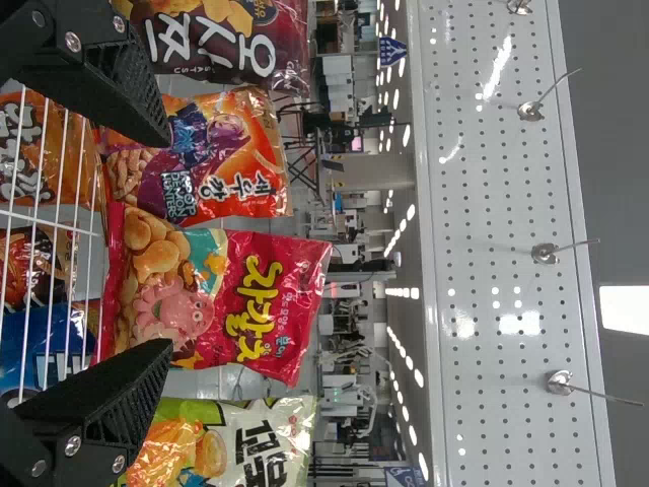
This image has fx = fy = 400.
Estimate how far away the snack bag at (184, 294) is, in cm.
42.5
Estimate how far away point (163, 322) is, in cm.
40.9
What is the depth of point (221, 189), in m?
0.450
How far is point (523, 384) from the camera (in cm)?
44.0
